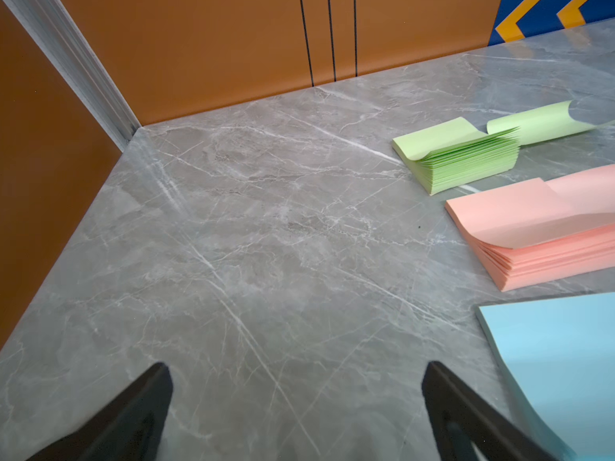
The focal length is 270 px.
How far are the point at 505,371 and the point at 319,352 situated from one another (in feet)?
0.342

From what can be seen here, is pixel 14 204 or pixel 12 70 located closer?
pixel 14 204

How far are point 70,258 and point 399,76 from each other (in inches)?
18.04

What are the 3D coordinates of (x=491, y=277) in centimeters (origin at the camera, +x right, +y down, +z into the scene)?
(12.5, 3.0, 18.6)

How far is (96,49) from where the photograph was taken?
0.383 metres

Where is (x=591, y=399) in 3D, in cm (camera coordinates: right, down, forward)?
(13.4, 7.5, 13.2)

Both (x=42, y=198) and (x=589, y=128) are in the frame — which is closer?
(x=589, y=128)

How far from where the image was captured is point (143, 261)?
0.252 metres

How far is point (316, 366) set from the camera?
17.3 centimetres

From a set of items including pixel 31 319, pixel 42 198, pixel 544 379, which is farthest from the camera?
pixel 42 198

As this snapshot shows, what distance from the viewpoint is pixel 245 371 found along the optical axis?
0.584 feet

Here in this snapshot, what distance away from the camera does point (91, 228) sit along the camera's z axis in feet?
0.970

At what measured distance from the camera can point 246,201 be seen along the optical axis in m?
0.278

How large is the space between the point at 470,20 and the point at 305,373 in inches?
19.62

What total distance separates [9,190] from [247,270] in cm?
27.8

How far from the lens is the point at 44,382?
19.7 cm

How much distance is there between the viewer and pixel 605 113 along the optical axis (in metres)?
0.263

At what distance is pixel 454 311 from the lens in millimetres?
179

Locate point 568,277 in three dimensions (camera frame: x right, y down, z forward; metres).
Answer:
(0.170, 0.028, 0.180)

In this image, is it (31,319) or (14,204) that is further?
(14,204)

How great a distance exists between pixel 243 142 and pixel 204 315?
0.727ft

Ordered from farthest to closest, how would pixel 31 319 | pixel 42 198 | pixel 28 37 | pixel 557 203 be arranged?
pixel 28 37, pixel 42 198, pixel 31 319, pixel 557 203
